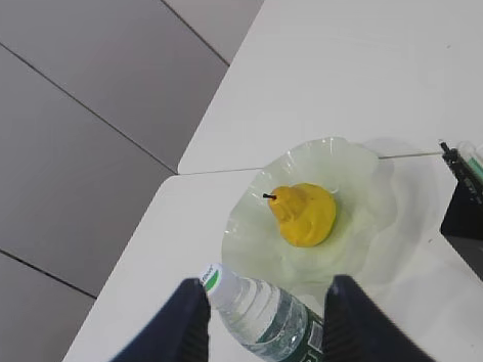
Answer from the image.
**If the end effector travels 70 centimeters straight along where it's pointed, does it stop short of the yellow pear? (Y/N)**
N

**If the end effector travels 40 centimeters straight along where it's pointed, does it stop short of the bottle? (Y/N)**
N

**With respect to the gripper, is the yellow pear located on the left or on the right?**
Right

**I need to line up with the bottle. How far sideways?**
Right 0.8 centimeters

